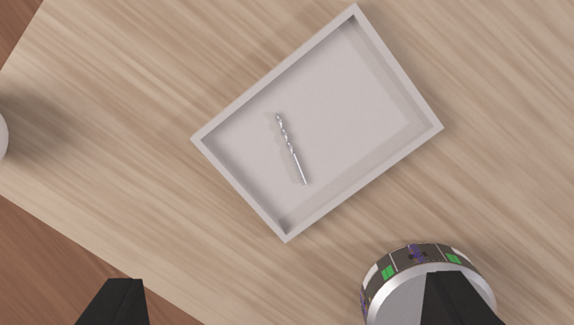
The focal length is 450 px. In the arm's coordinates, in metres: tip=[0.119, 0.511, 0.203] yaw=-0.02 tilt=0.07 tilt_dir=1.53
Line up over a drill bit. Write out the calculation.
Drill bit: pixel (291, 149)
Where the gripper would land: (281, 143)
Error right in the image ≈ 0.005 m
Error up in the image ≈ -0.003 m
Image right, in the arm's axes = (cos(yaw), sin(yaw)) = (cos(-0.02), sin(-0.02)) = (1.000, -0.020)
Image up, in the arm's axes = (-sin(yaw), cos(yaw)) = (0.020, 1.000)
Move = error right × image right + error up × image up = 0.005 × (1.000, -0.020) + (-0.003) × (0.020, 1.000) = (0.005, -0.003) m
Goal = tip + move = (0.119, 0.511) + (0.005, -0.003) = (0.124, 0.508) m
Length of the move = √(0.005² + (-0.003)²) = 0.006 m
Lined up before moving (within 0.02 m)? 0.006 < 0.02, so yes
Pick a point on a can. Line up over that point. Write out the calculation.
Can: pixel (405, 280)
Where the gripper would land: (281, 143)
Error right in the image ≈ 0.075 m
Error up in the image ≈ -0.081 m
Image right, in the arm's axes = (cos(yaw), sin(yaw)) = (cos(-0.02), sin(-0.02)) = (1.000, -0.020)
Image up, in the arm's axes = (-sin(yaw), cos(yaw)) = (0.020, 1.000)
Move = error right × image right + error up × image up = 0.075 × (1.000, -0.020) + (-0.081) × (0.020, 1.000) = (0.073, -0.083) m
Goal = tip + move = (0.119, 0.511) + (0.073, -0.083) = (0.192, 0.428) m
Length of the move = √(0.073² + (-0.083)²) = 0.111 m
Lined up before moving (within 0.02 m)? 0.111 ≥ 0.02, so no
